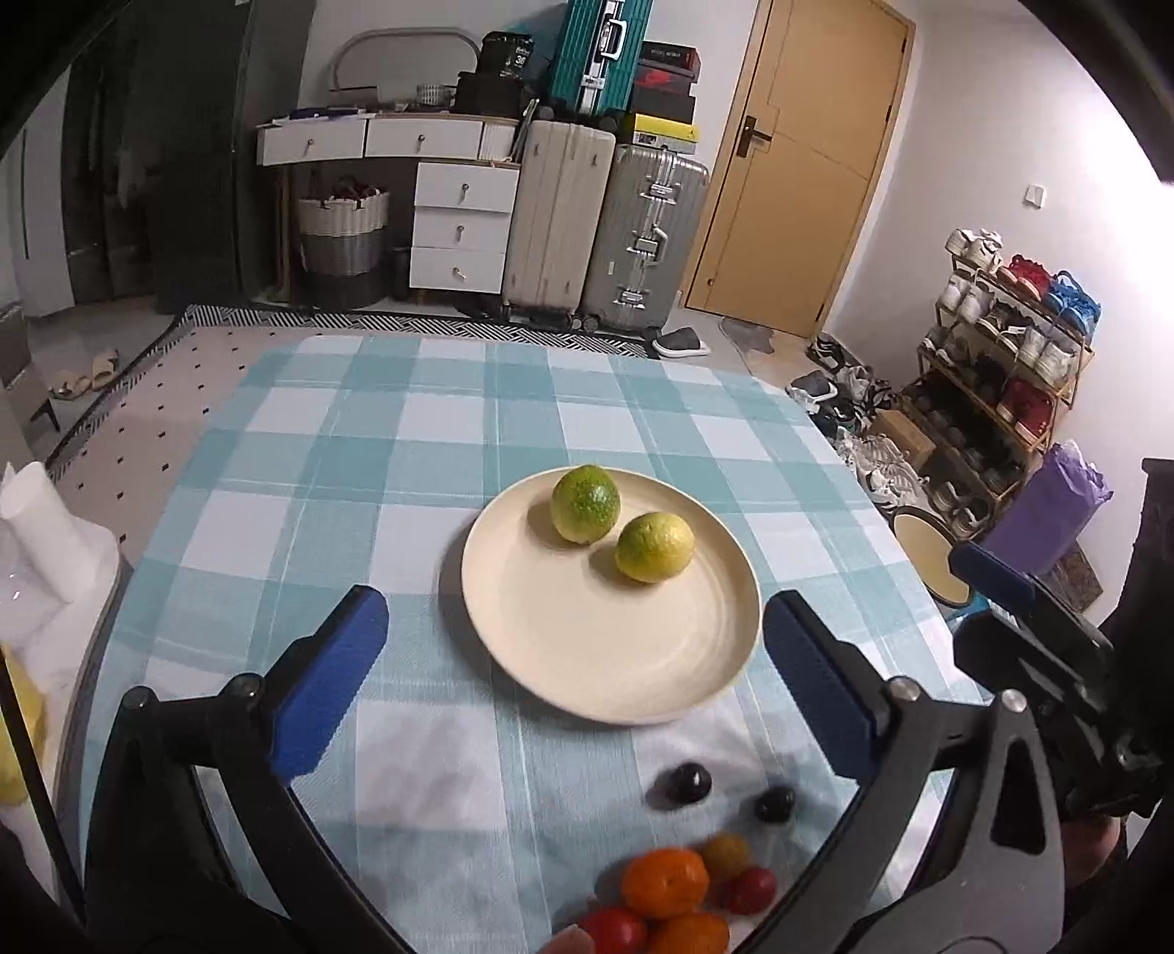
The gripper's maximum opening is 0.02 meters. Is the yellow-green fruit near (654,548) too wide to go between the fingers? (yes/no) Yes
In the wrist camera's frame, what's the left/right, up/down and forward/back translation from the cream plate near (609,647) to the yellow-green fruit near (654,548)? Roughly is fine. Right: 0.03 meters, then up: 0.06 meters, then forward: 0.02 meters
